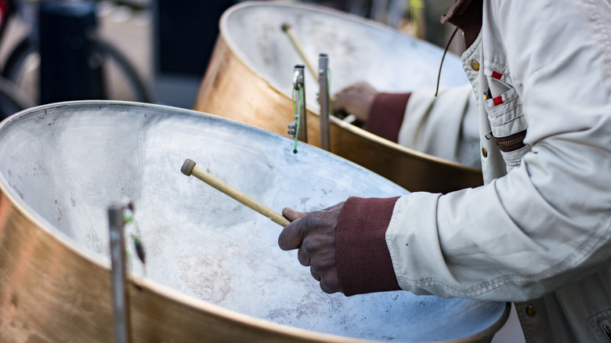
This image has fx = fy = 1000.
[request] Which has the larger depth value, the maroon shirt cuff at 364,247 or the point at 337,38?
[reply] the point at 337,38
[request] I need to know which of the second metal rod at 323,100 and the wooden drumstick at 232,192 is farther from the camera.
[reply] the second metal rod
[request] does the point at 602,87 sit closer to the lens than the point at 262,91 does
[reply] yes
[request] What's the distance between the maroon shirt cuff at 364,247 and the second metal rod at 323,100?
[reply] approximately 0.39 m
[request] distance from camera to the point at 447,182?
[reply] approximately 1.42 m
